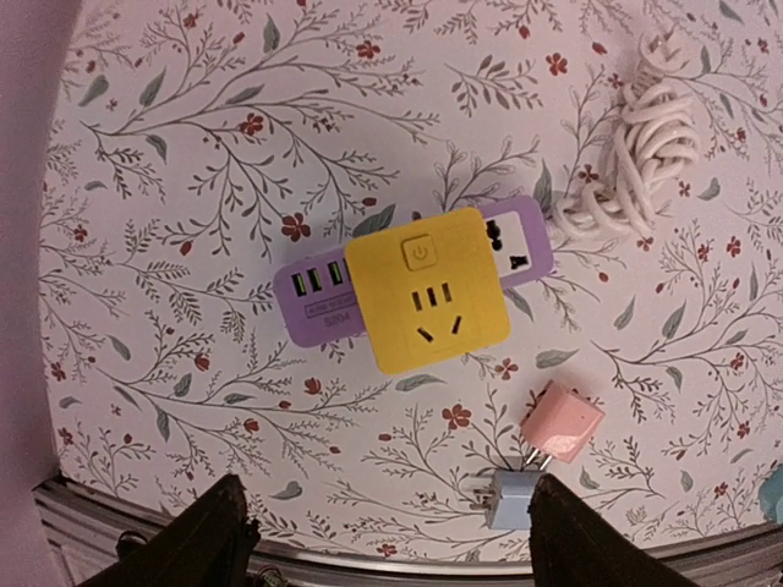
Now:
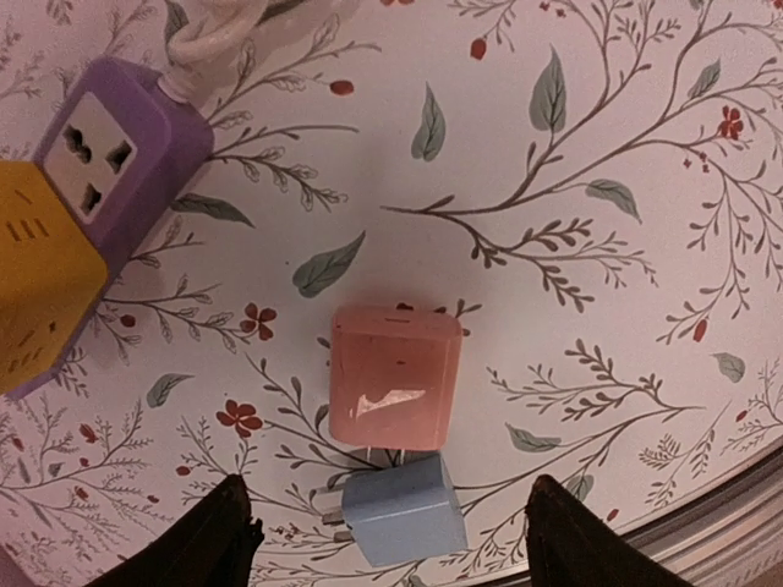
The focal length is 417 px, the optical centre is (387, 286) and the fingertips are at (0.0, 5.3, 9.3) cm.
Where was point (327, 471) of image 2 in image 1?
[483, 464]
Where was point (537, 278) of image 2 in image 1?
[630, 400]
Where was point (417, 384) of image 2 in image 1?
[576, 432]
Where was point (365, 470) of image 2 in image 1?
[505, 469]
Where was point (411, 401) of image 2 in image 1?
[574, 438]
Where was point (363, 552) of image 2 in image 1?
[492, 518]
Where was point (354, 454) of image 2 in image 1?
[506, 458]
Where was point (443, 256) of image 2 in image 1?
[601, 374]
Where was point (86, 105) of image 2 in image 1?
[510, 216]
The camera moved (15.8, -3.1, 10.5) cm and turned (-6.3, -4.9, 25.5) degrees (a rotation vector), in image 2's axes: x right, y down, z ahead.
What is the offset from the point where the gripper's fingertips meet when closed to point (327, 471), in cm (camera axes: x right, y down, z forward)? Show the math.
Same point in image 1: (483, 464)
Lens distortion: too large to triangulate
Depth by eye ≈ 16.8 cm
Right of the camera ≈ -2.6 cm
Down from the camera ≈ 8.0 cm
From the fingertips = (right, down, depth) − fingertips = (-2.6, 8.0, 16.8) − (0.0, 5.3, 9.3) = (-2.6, 2.7, 7.5) cm
Would closing now pinch that exact spot? no
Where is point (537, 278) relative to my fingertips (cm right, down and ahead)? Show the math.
Same point in image 1: (630, 400)
Lens distortion: too large to triangulate
Depth by eye ≈ 14.5 cm
Right of the camera ≈ 5.4 cm
Down from the camera ≈ -0.3 cm
From the fingertips = (right, down, depth) − fingertips = (5.4, -0.3, 14.5) − (0.0, 5.3, 9.3) = (5.4, -5.6, 5.2) cm
Would closing now pinch that exact spot? no
